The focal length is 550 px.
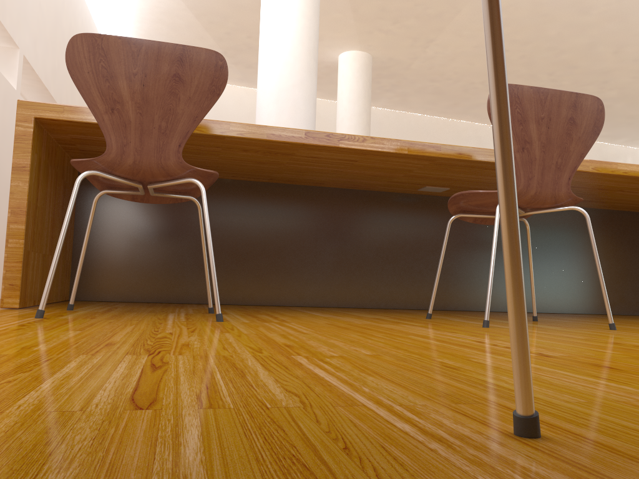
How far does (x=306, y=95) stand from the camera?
3810 mm

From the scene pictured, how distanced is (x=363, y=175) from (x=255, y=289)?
698 mm

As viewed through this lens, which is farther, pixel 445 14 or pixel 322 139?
pixel 445 14

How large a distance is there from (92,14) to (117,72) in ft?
18.8

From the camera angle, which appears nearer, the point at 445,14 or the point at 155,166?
the point at 155,166

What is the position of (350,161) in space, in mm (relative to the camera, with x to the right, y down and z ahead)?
(114, -288, 2038)

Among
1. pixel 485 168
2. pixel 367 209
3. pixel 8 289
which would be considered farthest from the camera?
pixel 367 209

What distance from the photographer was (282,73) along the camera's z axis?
3764 millimetres

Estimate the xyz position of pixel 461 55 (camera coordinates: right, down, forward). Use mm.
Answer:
(1754, -2279, 6838)

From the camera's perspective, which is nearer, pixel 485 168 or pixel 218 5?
pixel 485 168

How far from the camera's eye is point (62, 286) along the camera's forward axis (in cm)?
213

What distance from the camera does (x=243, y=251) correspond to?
2462 millimetres

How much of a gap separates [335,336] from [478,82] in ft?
23.7

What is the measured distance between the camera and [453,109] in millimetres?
8570

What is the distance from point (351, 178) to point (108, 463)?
2.12m

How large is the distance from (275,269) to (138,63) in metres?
1.29

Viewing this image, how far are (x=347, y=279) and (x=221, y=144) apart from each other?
0.99 metres

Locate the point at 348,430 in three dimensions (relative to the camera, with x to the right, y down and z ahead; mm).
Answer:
(19, 128, 371)

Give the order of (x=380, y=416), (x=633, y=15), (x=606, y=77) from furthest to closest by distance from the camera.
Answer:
(x=606, y=77), (x=633, y=15), (x=380, y=416)

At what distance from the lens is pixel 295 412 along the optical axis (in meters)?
0.42

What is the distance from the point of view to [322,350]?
831 mm

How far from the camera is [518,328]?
36cm

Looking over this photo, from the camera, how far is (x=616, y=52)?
6.54 metres
